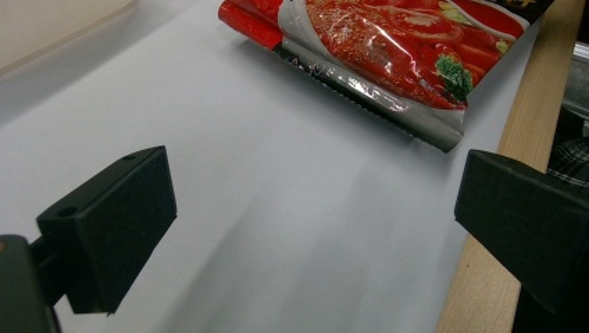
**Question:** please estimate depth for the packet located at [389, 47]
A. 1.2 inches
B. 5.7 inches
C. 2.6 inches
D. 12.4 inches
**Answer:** B. 5.7 inches

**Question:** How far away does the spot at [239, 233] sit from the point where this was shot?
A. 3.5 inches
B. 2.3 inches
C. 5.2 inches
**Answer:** C. 5.2 inches

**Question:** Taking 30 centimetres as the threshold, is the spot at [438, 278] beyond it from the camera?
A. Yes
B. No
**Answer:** B. No

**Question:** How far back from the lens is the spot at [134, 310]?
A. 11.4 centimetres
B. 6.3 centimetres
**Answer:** A. 11.4 centimetres

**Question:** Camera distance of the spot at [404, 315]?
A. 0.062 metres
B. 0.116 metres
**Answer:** B. 0.116 metres

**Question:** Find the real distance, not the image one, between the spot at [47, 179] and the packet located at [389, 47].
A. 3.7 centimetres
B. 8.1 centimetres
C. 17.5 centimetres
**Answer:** C. 17.5 centimetres

